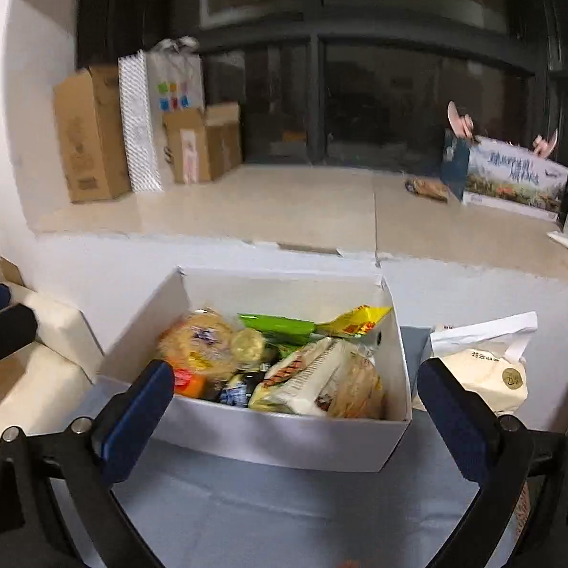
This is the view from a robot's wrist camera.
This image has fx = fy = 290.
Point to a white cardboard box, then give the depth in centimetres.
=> <278, 438>, 22.4 cm
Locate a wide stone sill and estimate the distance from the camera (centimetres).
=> <298, 205>, 55.7 cm
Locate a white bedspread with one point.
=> No white bedspread in view, so I can't say.
